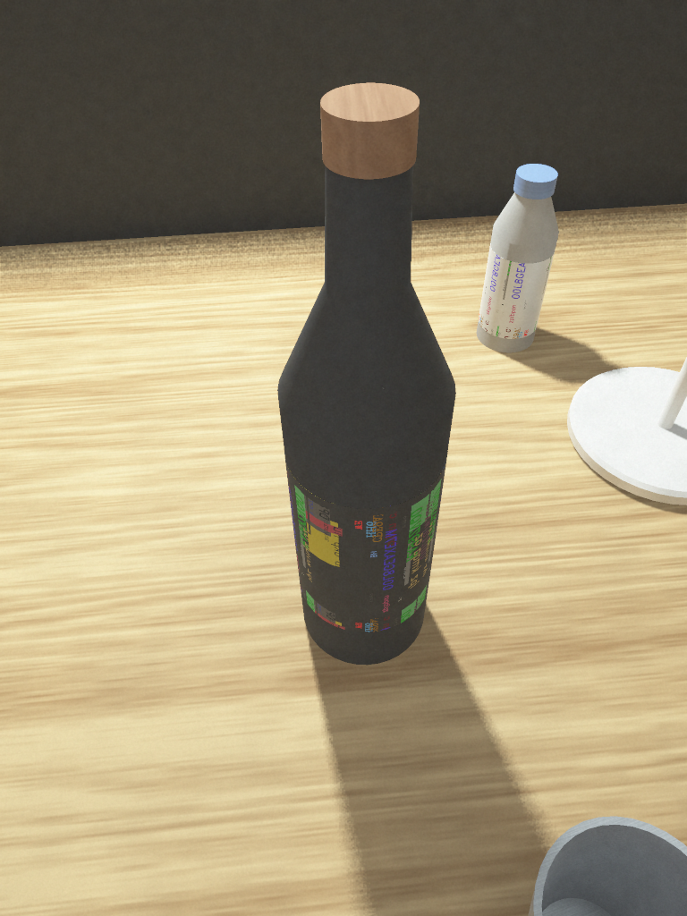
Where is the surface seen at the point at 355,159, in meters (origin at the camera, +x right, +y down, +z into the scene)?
(0.004, -0.090, 0.205)

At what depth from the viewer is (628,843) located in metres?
0.28

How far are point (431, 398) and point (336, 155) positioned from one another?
9.9cm

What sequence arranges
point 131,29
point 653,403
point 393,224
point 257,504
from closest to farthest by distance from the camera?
point 393,224
point 257,504
point 653,403
point 131,29

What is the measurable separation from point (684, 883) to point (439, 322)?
18.29 inches

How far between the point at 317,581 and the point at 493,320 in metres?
0.32

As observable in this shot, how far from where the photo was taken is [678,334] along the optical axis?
60.9 centimetres

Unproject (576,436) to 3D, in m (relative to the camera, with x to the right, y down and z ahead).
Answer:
(0.174, -0.016, 0.510)

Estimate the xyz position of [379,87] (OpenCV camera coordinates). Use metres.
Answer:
(0.011, -0.116, 0.214)

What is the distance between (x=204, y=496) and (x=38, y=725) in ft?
0.59

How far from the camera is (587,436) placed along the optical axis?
19.96 inches

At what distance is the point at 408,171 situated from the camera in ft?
0.70

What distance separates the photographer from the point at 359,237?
224 millimetres

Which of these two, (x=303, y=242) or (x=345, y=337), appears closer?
(x=345, y=337)

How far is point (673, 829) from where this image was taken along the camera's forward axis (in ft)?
1.12

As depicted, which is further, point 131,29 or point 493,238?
point 131,29

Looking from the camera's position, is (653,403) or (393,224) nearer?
(393,224)

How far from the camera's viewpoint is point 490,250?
548mm

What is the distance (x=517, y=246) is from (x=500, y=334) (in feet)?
0.27

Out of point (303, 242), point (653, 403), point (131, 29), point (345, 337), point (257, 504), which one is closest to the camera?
point (345, 337)

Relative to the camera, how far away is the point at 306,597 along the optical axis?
383 mm

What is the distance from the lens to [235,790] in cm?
35.8

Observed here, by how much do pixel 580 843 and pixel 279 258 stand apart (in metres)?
0.58
